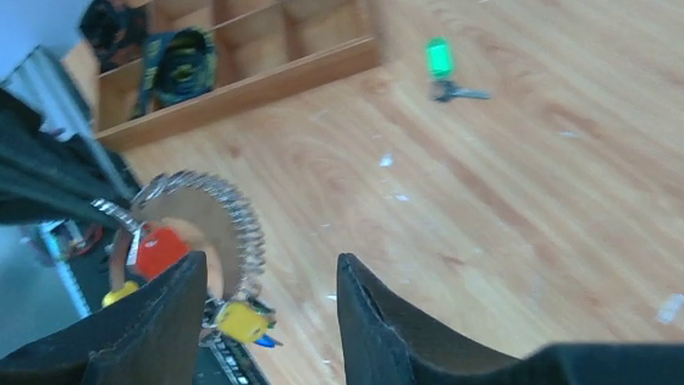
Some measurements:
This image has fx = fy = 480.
What forward distance along the gripper's axis separates the fingertips from the compartmented wooden tray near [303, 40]?
[a] 647 millimetres [b] 410 millimetres
[b]

Estimate the left/right move needed to align the gripper with the green-headed key.
[a] 155 millimetres to the right [b] 155 millimetres to the left
[a]

Would the gripper still be short of the green-headed key after advancing 460 millimetres in the direction it points?
[a] No [b] Yes
[a]

To center the gripper on the compartmented wooden tray, go left or right?
[a] right [b] left
[a]

